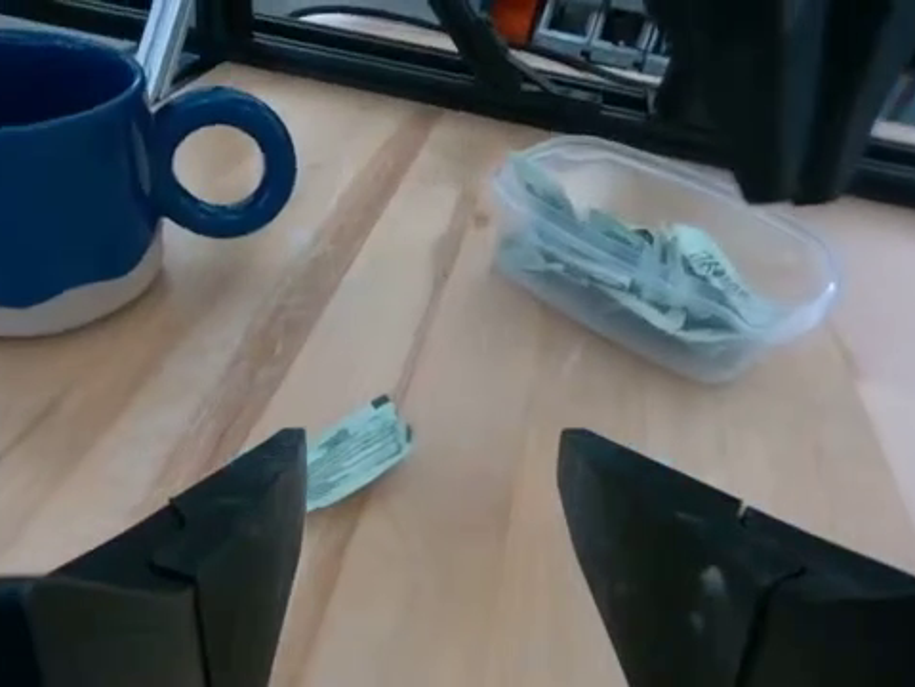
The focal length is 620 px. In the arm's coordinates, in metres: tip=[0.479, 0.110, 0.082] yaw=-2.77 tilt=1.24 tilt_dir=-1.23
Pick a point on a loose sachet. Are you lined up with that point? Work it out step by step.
Loose sachet: at (353, 453)
Going straight down, the gripper lands at: (378, 666)
Error right in the picture: about -0.009 m
Error up in the picture: about 0.065 m
Picture right, in the arm's axes = (cos(yaw), sin(yaw)) = (cos(-2.77), sin(-2.77)) = (-0.932, -0.363)
Picture up, in the arm's axes = (-sin(yaw), cos(yaw)) = (0.363, -0.932)
Move = error right * picture right + error up * picture up = -0.009 * (-0.932, -0.363) + 0.065 * (0.363, -0.932) = (0.032, -0.057) m
Goal = tip + move = (0.479, 0.110) + (0.032, -0.057) = (0.511, 0.053) m
Distance to move = sqrt(0.032^2 + (-0.057)^2) = 0.065 m
Lined up (within 0.02 m)? 0.065 >= 0.02, so no
